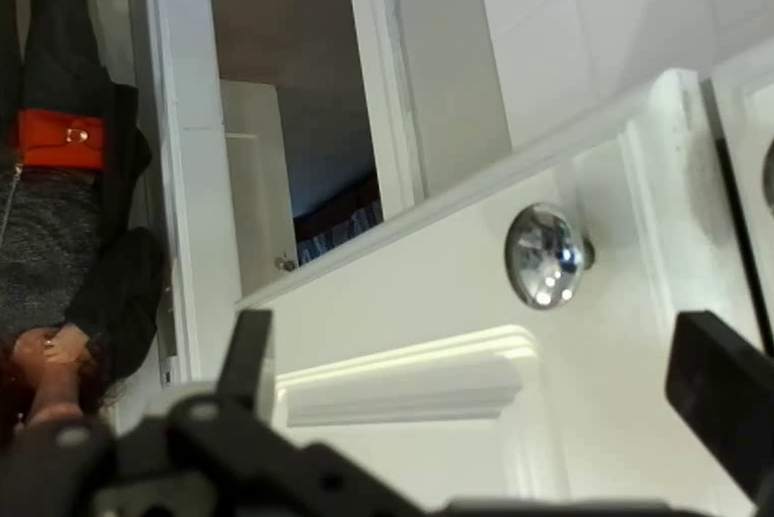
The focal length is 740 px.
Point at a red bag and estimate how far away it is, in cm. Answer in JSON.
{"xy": [58, 137], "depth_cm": 165.0}
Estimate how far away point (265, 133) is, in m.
3.47
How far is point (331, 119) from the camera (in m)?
4.14
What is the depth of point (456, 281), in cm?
28.6
